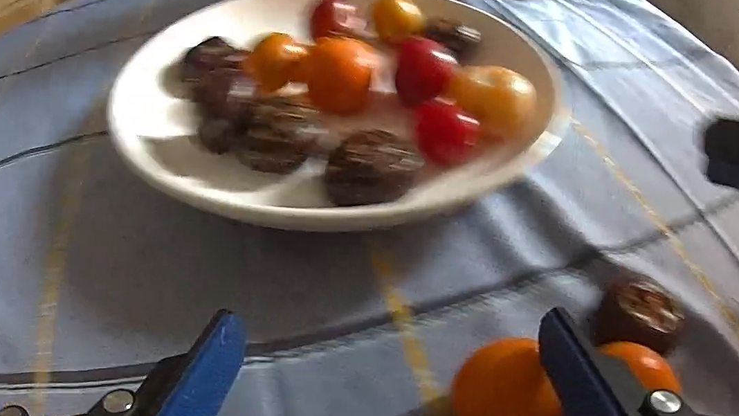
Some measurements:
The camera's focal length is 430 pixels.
### Planning a pinch grasp on the yellow-orange tomato at (497,96): how wide is it in mm? Answer in a sentence.
The real-world width of the yellow-orange tomato at (497,96) is close to 43 millimetres.

### How far does the yellow-orange tomato at (497,96) sit from the larger orange fruit at (504,399) in mm? Answer in a sentence.
The Euclidean distance from the larger orange fruit at (504,399) to the yellow-orange tomato at (497,96) measures 142 millimetres.

### Judging by the image, how wide do you think the red fruit at (447,133) is in mm? Answer in a sentence.
For the red fruit at (447,133), the width is 31 millimetres.

### Which of the larger orange fruit at (504,399) and the red fruit at (447,133) is the camera farther from? Answer in a sentence.
From the camera's viewpoint, the farther of the larger orange fruit at (504,399) and the red fruit at (447,133) is the red fruit.

